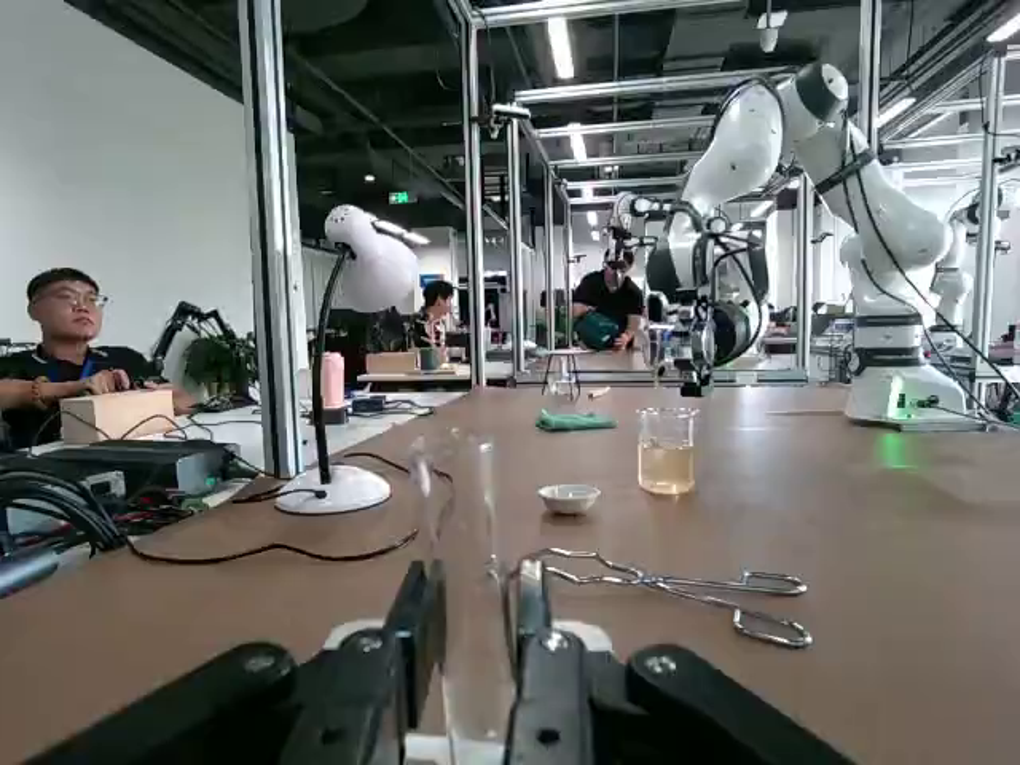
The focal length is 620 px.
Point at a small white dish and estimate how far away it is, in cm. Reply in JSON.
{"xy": [564, 498], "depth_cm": 67.4}
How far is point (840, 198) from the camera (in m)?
1.153
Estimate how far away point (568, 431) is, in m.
1.219
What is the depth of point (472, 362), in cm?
212.2
